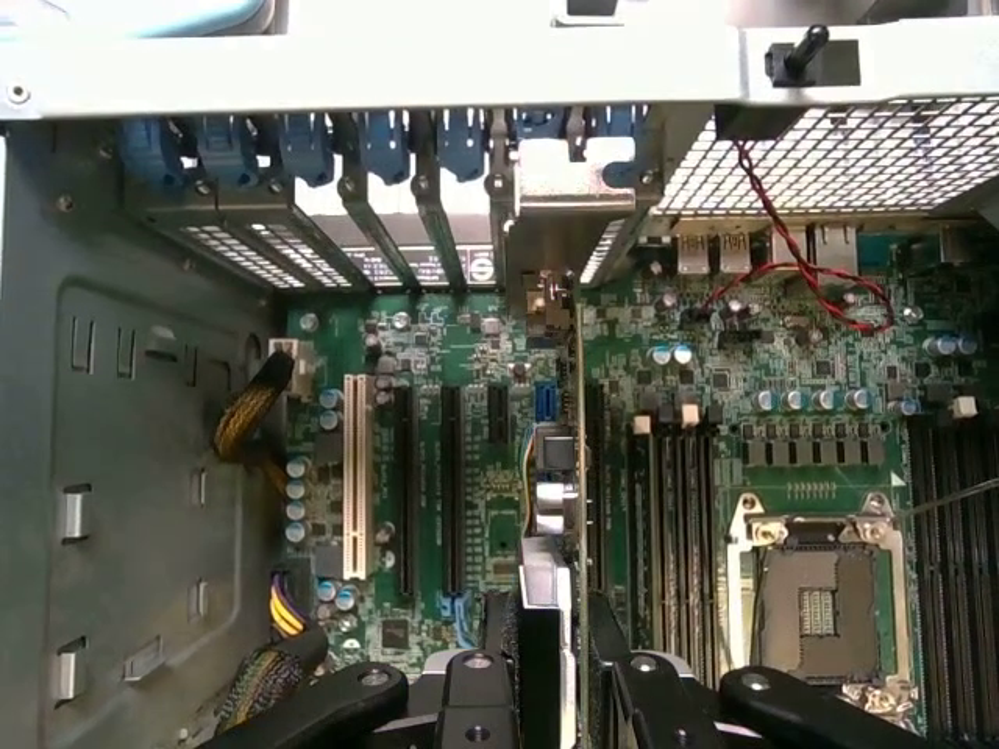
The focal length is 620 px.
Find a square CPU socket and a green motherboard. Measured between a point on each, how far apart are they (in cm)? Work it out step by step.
Square CPU socket: at (812, 599), depth ≈ 26.4 cm
Green motherboard: at (470, 359), depth ≈ 27.6 cm
Offset in the image plane ≈ 18.1 cm
Depth offset = 27.6 - 26.4 = 1.2 cm
Total distance = √(offset in the image plane² + depth offset²) = √(18.1² + 1.2²) = 18.1 cm
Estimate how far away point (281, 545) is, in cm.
27.7
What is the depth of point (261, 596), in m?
0.259
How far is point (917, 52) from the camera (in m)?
0.126
